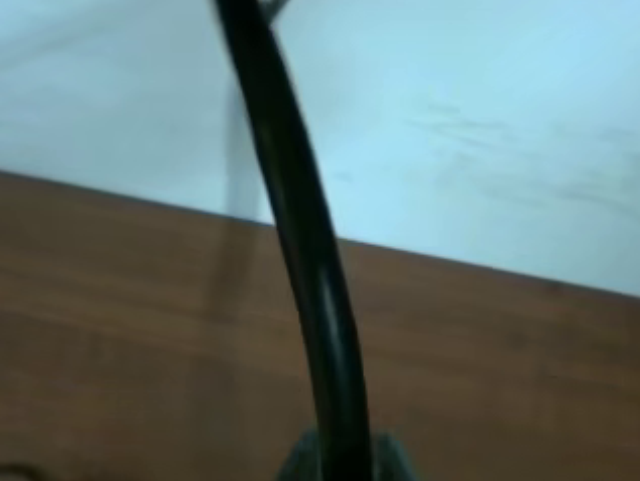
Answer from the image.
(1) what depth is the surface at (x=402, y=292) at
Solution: 63.2 cm
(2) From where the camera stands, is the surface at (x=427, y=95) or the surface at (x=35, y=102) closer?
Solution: The surface at (x=427, y=95)
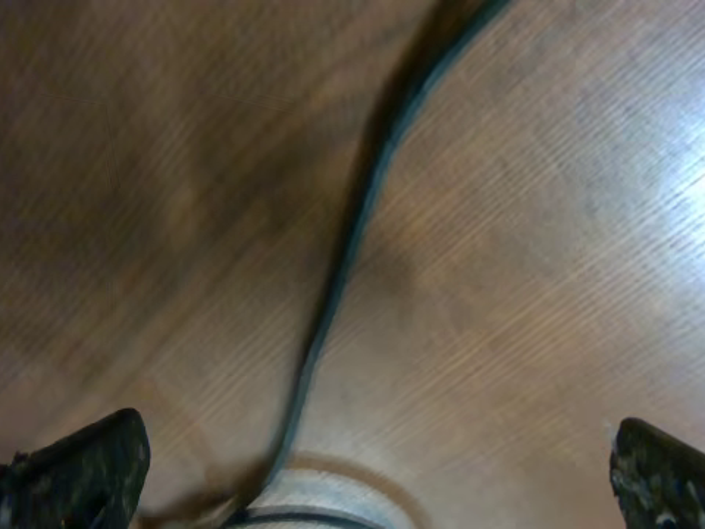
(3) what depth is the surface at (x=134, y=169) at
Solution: 13.6 cm
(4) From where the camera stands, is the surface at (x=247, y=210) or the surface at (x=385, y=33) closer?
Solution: The surface at (x=385, y=33)
